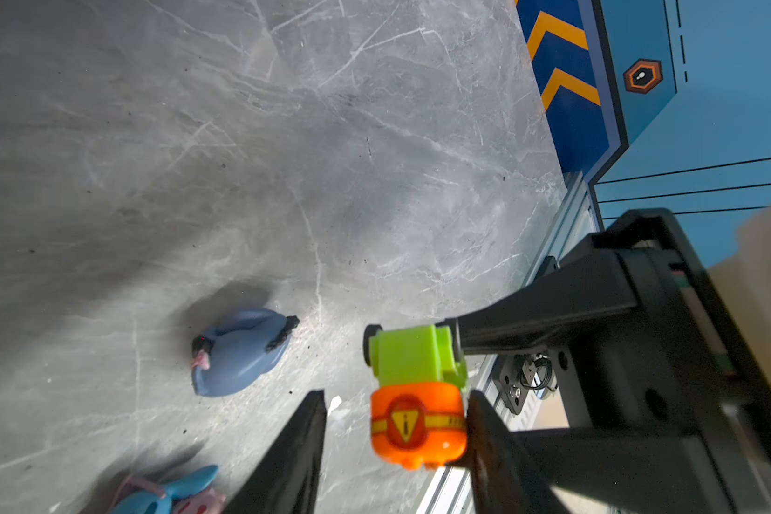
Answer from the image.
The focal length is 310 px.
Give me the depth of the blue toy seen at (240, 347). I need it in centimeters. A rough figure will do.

14

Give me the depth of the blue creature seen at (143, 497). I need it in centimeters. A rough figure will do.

13

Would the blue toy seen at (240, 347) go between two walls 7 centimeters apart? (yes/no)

yes

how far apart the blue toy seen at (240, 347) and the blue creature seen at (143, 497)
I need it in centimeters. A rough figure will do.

6

